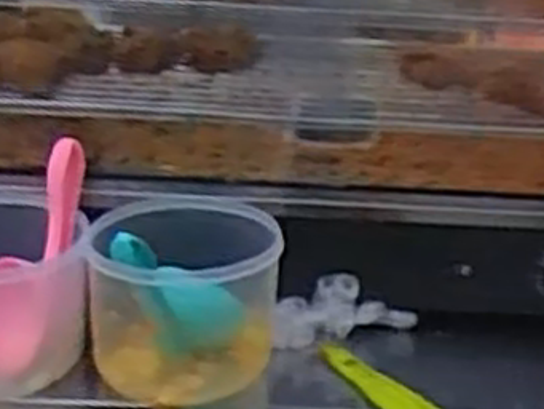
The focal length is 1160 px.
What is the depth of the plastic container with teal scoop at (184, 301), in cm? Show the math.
Edge pixels: (184, 196), (184, 407)
Actual span ≈ 19.1 cm
Span in pixels = 407 − 196 = 211 px
Distance from the camera = focal length × actual span ÷ span in pixels = 1160 × 19.1 ÷ 211 = 105.0 cm
